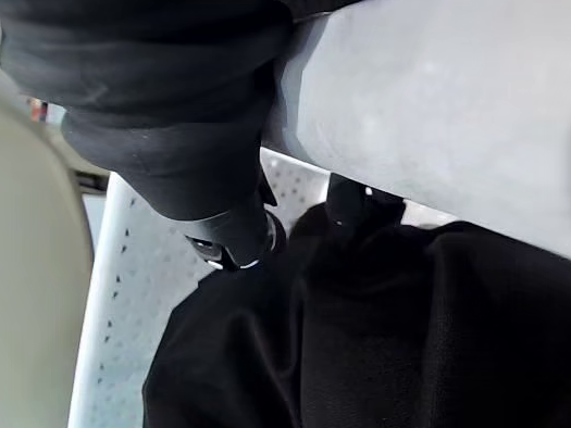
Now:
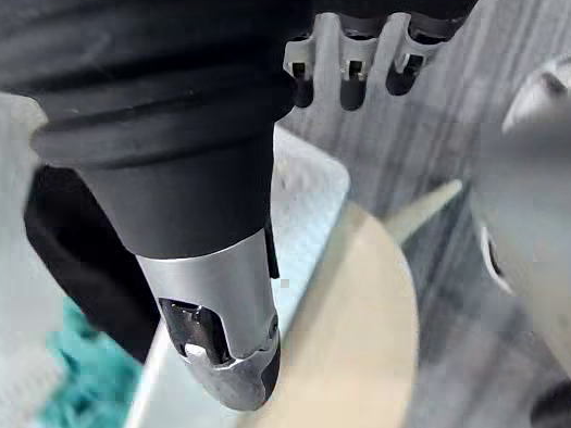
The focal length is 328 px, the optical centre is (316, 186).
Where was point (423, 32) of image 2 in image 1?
on the gripper
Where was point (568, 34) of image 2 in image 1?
out of view
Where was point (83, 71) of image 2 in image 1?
on the gripper
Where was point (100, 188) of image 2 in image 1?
on the gripper
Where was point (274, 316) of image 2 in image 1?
on the gripper
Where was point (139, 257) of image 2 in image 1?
on the gripper
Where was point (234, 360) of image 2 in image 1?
on the gripper
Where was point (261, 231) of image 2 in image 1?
on the gripper
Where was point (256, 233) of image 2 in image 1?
on the gripper
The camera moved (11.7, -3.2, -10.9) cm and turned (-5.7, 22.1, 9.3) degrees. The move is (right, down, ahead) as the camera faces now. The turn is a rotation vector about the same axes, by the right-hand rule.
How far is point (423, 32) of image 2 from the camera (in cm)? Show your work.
Match in image 1: it moves with the camera, so can't triangulate
Depth ≈ 10.6 cm
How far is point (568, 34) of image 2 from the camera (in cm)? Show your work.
Match in image 1: out of view, so can't triangulate
Depth ≈ 45.9 cm
